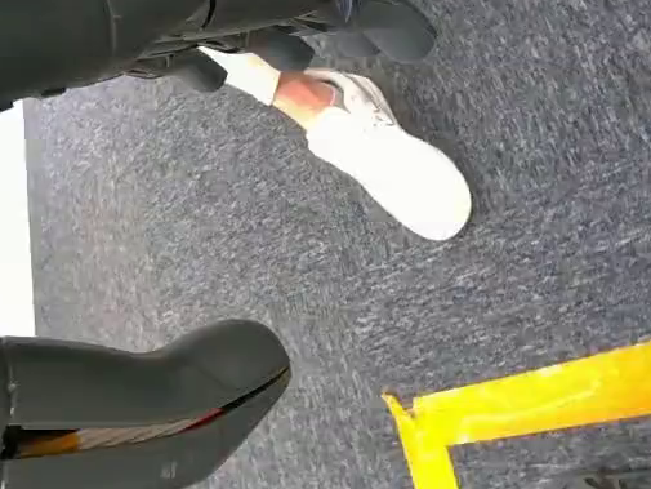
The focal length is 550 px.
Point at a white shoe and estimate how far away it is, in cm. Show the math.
Pixel: (401, 168)
Edge pixels: (331, 105), (457, 231)
Apparent size = sqrt((457 - 331)^2 + (231 - 105)^2) = 178 px
Real size: about 21.0 cm
Distance from the camera = focal length * real size / apparent size = 550 * 21.0 / 178 = 64.9 cm
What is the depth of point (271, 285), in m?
0.882
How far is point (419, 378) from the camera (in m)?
0.681
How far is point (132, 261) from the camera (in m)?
1.171
